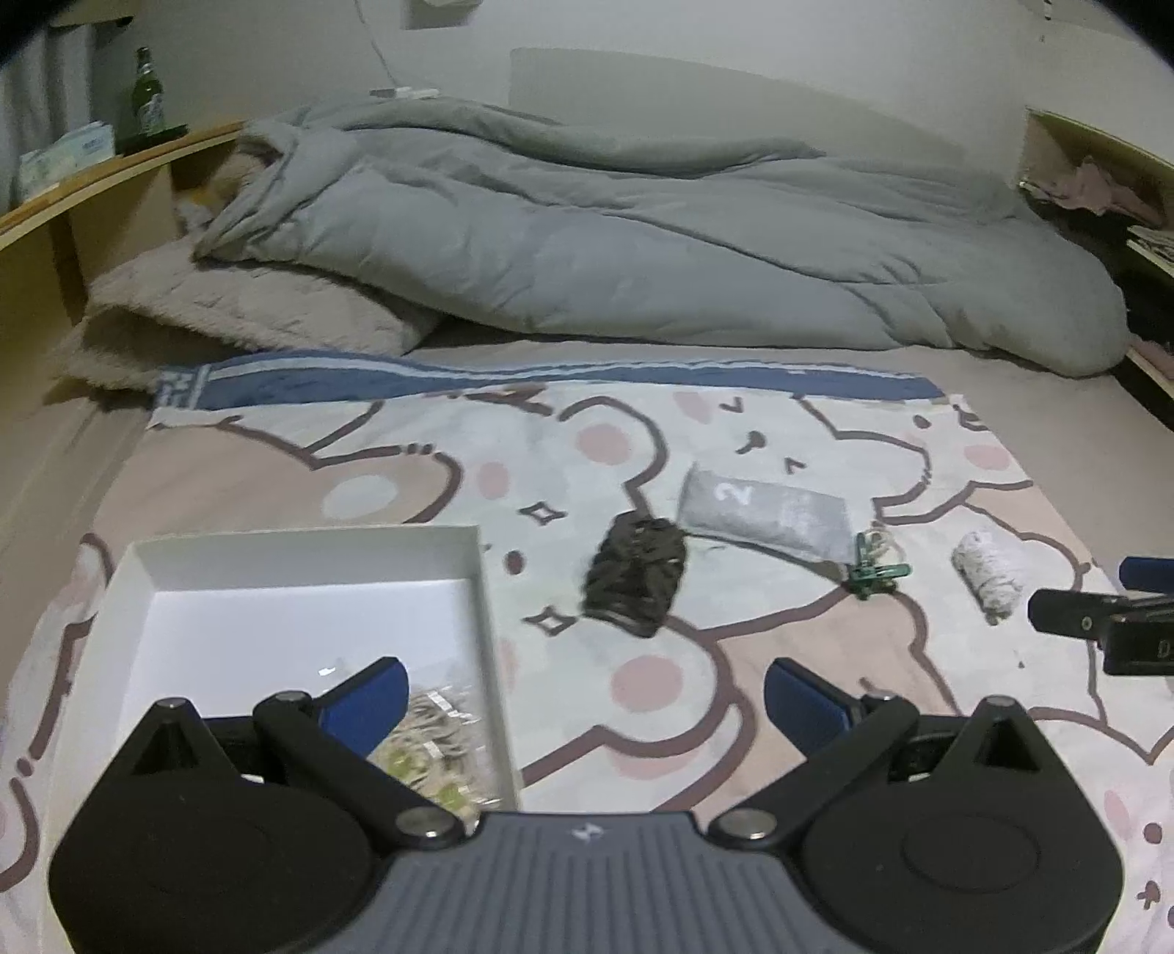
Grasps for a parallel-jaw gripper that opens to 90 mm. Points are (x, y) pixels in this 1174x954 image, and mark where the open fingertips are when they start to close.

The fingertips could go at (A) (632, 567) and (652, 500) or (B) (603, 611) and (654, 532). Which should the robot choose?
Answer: B

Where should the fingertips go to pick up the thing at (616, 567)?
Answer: [[580, 555], [693, 589]]

